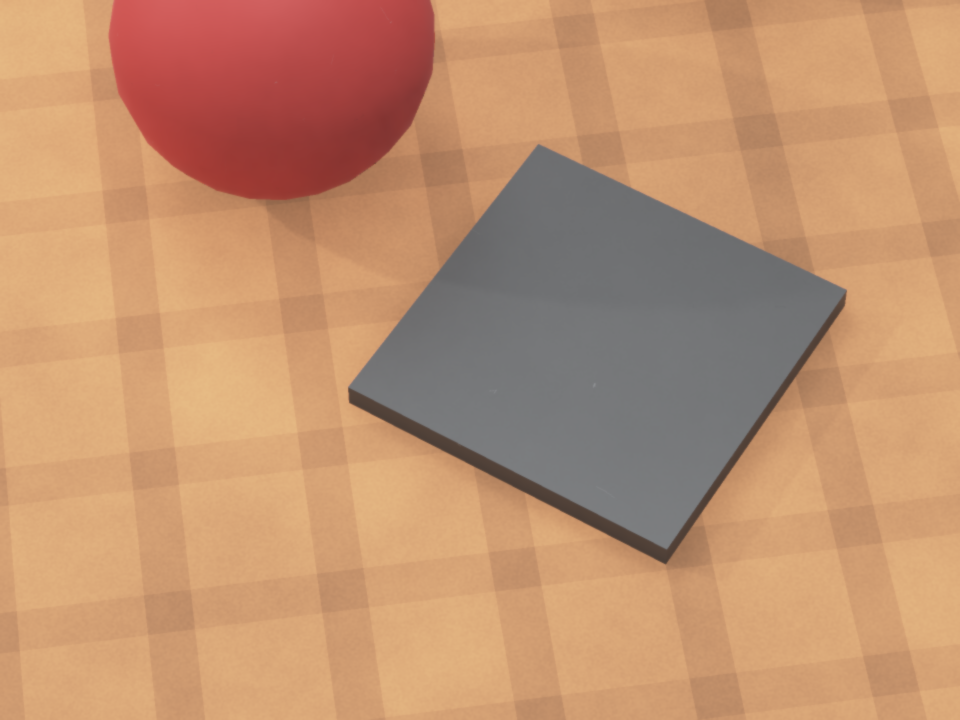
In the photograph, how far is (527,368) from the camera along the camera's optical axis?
2.567 feet

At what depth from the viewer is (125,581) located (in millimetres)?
757

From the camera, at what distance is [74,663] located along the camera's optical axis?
2.445ft

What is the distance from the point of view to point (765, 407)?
0.776 metres

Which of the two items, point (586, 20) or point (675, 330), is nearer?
point (675, 330)

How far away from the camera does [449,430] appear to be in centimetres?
77.3

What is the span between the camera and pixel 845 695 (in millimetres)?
740

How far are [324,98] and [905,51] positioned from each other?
0.515 ft

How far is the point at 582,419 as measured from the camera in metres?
0.774

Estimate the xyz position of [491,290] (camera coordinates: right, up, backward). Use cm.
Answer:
(0.3, 1.6, -79.5)

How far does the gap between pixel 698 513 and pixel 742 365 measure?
0.039 metres

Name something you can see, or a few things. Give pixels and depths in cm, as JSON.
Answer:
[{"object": "tile", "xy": [599, 351], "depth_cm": 78.5}]

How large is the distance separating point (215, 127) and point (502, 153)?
0.271ft

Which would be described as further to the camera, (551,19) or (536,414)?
(551,19)

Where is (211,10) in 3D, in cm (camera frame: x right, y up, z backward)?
(-5.9, 7.7, -76.8)

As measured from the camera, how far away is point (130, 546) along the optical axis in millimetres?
763

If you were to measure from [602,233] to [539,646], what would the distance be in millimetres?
109
